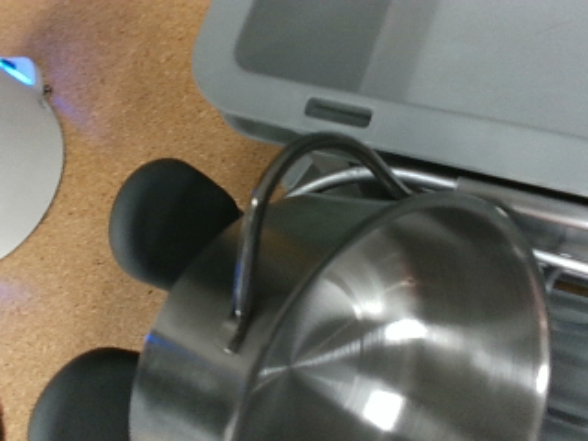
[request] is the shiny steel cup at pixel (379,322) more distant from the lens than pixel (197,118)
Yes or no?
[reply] No.
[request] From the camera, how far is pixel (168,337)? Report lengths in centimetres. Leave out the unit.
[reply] 13.1
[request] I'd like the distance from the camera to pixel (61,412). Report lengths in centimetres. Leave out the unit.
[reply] 15.3
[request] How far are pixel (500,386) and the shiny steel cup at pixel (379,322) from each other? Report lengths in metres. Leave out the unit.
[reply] 0.043
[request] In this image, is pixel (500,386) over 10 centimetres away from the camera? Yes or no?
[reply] Yes.
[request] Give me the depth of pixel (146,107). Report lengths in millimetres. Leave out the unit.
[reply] 392
